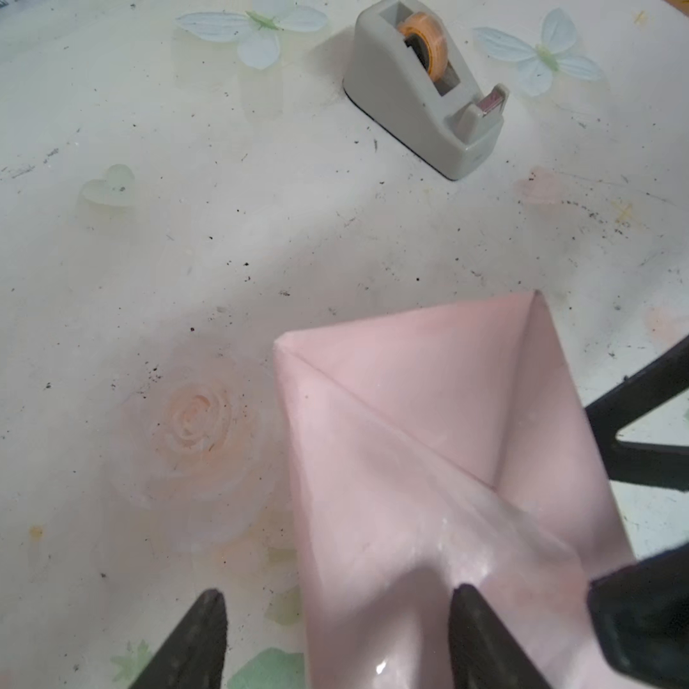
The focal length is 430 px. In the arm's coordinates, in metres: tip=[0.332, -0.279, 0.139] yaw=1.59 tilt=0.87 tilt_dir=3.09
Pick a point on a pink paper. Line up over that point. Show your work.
Pink paper: at (450, 486)
Where the gripper would land: (335, 618)
Gap right in the picture: about 0.026 m
Gap up in the picture: about 0.025 m
Picture right, in the arm's axes = (cos(yaw), sin(yaw)) = (cos(1.59), sin(1.59)) = (-0.019, 1.000)
Picture up, in the arm's axes = (-sin(yaw), cos(yaw)) = (-1.000, -0.019)
Move = gap right * picture right + gap up * picture up = 0.026 * (-0.019, 1.000) + 0.025 * (-1.000, -0.019) = (-0.025, 0.026) m
New position = tip + move = (0.332, -0.279) + (-0.025, 0.026) = (0.307, -0.253) m
Distance to move = sqrt((-0.025)^2 + 0.026^2) = 0.036 m
Lined up already (within 0.02 m)? 0.036 >= 0.02, so no
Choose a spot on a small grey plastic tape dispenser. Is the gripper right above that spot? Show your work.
Small grey plastic tape dispenser: at (438, 116)
Where the gripper would land: (335, 618)
Gap right in the picture: about 0.078 m
Gap up in the picture: about 0.270 m
Picture right, in the arm's axes = (cos(yaw), sin(yaw)) = (cos(1.59), sin(1.59)) = (-0.019, 1.000)
Picture up, in the arm's axes = (-sin(yaw), cos(yaw)) = (-1.000, -0.019)
Move = gap right * picture right + gap up * picture up = 0.078 * (-0.019, 1.000) + 0.270 * (-1.000, -0.019) = (-0.271, 0.073) m
New position = tip + move = (0.332, -0.279) + (-0.271, 0.073) = (0.061, -0.206) m
Distance to move = sqrt((-0.271)^2 + 0.073^2) = 0.281 m
Lined up (within 0.02 m)? 0.281 >= 0.02, so no
